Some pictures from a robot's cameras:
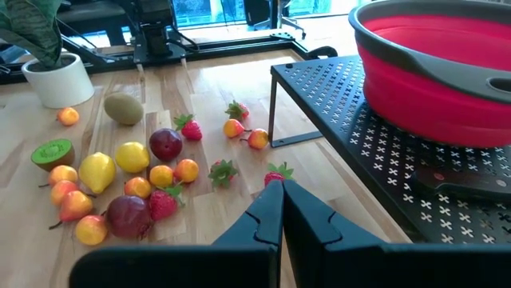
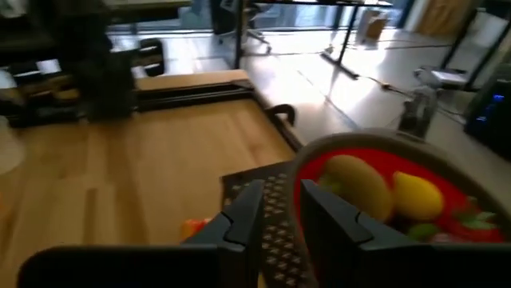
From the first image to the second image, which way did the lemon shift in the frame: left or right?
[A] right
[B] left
[A]

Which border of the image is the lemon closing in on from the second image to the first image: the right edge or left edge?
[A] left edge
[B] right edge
[A]

